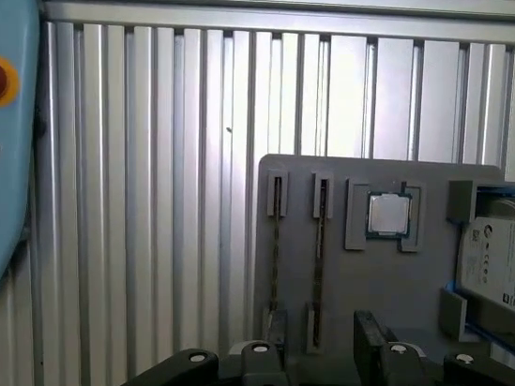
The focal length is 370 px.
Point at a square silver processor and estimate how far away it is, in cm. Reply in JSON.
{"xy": [388, 207], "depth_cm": 30.0}
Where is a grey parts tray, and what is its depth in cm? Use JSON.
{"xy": [390, 277], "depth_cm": 31.6}
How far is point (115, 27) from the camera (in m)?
0.297
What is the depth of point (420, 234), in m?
0.305
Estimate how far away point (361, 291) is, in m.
0.316
